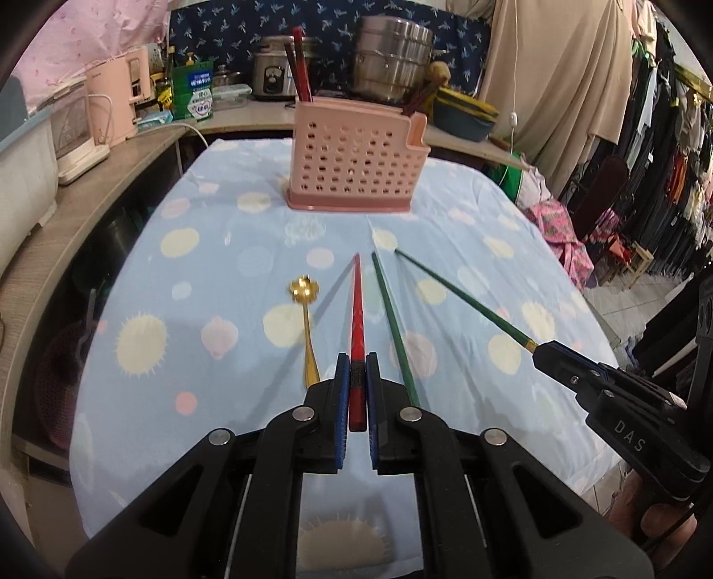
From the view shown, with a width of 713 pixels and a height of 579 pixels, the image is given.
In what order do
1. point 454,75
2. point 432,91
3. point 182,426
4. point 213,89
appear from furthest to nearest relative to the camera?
1. point 454,75
2. point 213,89
3. point 432,91
4. point 182,426

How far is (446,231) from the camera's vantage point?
378 millimetres

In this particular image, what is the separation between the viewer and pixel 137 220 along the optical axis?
1.672ft

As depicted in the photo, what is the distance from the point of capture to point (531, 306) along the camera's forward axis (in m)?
0.313

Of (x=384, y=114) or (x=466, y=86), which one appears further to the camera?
(x=466, y=86)

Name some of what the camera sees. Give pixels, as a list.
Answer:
- red chopstick [357, 312]

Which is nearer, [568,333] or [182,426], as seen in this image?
[182,426]

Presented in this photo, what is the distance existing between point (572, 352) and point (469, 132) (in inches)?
34.13

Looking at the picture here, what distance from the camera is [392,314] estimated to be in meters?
0.264

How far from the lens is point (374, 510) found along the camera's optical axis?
0.478 feet

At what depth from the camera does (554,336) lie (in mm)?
285

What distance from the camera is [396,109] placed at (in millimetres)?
326

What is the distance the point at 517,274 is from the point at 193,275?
41.7cm

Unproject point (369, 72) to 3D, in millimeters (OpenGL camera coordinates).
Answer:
(38, 696, -681)

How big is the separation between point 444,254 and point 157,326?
34.1 cm

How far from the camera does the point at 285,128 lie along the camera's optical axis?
23.31 inches

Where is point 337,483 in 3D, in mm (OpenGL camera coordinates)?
(-14, -137, -157)

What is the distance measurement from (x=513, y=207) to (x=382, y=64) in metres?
0.600
